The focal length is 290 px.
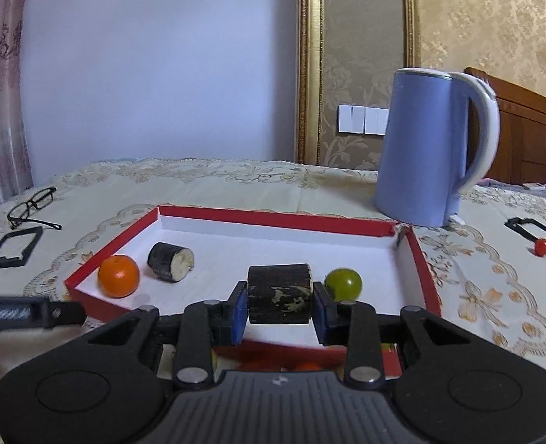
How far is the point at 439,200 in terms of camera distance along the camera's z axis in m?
0.381

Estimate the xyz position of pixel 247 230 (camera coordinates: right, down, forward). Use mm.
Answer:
(-31, 10, 358)

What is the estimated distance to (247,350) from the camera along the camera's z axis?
180mm

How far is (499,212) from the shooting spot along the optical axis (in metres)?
0.448

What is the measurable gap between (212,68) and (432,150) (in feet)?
2.658

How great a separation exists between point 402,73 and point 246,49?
0.688 meters

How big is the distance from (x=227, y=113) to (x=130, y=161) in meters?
0.379

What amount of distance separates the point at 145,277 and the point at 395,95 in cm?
41.5

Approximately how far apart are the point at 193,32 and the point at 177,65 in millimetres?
134

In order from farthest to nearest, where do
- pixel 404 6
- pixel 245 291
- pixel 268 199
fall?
pixel 404 6 → pixel 268 199 → pixel 245 291

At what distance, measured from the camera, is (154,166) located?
0.689 meters

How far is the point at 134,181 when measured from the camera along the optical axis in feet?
1.910

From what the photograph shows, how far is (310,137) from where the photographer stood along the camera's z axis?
35.21 inches

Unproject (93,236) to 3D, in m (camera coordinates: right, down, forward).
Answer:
(-0.254, 0.021, 0.362)

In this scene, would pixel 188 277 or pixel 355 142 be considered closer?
pixel 188 277

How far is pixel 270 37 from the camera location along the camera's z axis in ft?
2.798

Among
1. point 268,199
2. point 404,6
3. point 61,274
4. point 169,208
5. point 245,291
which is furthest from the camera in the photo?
point 404,6

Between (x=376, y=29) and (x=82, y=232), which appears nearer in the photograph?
(x=82, y=232)

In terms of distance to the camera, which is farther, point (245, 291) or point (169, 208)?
point (169, 208)

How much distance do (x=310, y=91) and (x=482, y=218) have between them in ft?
2.055

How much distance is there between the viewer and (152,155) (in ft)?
3.326

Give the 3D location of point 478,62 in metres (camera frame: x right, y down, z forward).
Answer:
(0.798, -0.618, 0.814)

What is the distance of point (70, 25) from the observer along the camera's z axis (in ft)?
2.619
